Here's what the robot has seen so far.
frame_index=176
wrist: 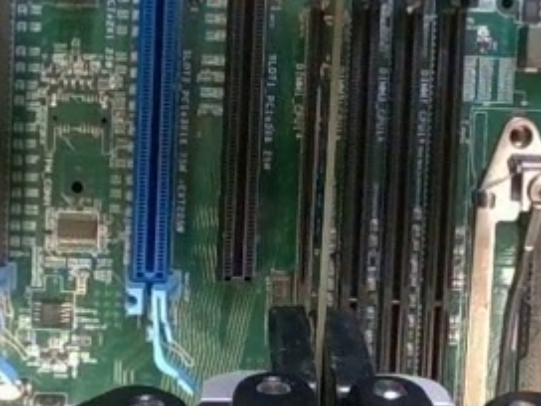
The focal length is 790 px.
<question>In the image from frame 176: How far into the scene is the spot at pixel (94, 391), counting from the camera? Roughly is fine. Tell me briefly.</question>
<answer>Close to 196 mm.</answer>
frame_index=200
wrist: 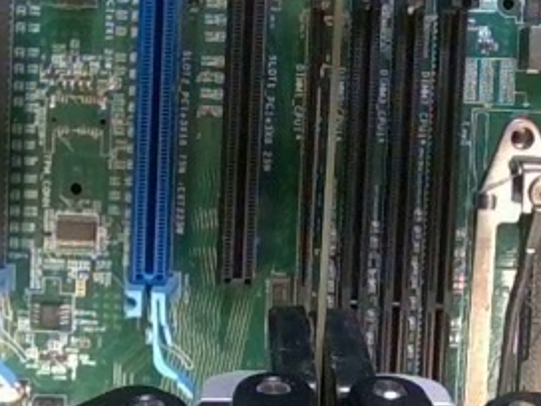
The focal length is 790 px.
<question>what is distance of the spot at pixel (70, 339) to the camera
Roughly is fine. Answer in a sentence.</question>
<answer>The camera is 193 mm from the spot at pixel (70, 339).</answer>
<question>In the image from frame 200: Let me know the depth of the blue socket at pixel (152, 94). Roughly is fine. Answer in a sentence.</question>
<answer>I'd estimate 180 mm.</answer>
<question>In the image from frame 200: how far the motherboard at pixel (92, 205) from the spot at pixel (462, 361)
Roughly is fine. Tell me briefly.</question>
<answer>Best guess: 97 mm.</answer>
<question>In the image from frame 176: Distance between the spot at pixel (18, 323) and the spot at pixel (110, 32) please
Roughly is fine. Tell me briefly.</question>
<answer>Somewhere around 74 mm.</answer>
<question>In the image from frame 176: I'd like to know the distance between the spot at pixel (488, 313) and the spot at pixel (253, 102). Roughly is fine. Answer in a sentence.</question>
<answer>The distance is about 77 mm.</answer>
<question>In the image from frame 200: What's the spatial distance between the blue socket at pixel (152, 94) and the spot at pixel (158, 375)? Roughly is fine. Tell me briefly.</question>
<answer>Roughly 68 mm.</answer>
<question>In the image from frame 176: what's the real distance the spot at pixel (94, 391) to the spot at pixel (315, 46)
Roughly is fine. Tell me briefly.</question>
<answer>Straight line: 99 mm.</answer>
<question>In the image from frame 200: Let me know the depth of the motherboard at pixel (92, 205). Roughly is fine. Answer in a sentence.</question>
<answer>Its depth is about 188 mm.</answer>
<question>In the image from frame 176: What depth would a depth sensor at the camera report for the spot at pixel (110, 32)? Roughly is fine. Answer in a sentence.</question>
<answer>It's roughly 183 mm from the lens.</answer>
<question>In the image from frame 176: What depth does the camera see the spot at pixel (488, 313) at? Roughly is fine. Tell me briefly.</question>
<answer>195 mm from the camera.</answer>
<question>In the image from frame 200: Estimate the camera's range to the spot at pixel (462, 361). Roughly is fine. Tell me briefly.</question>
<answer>Close to 196 mm.</answer>
